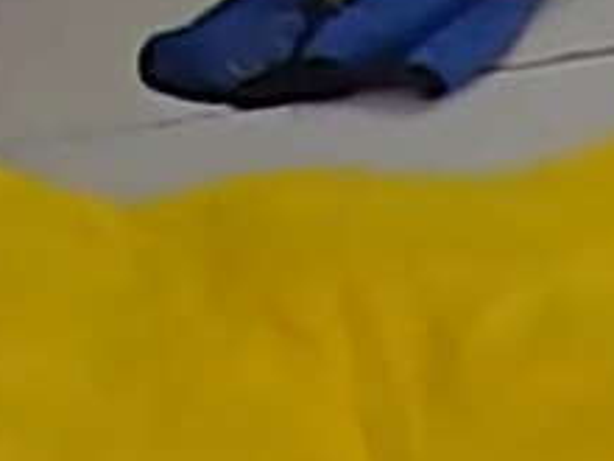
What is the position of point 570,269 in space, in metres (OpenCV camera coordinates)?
(0.114, 0.017, 0.853)

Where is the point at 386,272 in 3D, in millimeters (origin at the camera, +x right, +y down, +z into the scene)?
(36, 19, 896)

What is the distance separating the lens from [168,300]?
2.986 feet

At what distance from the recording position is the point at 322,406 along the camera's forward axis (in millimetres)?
820

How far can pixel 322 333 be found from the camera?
34.70 inches

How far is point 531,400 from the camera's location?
78.4 cm

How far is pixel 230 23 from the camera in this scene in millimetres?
1137

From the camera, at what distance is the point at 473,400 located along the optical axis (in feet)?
2.613

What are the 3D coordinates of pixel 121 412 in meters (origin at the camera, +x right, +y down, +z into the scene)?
(-0.077, 0.075, 0.834)

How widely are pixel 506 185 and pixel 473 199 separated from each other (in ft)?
0.067

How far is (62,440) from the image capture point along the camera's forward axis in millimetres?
814

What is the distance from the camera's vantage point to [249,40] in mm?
1093

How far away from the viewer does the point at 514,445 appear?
30.09 inches
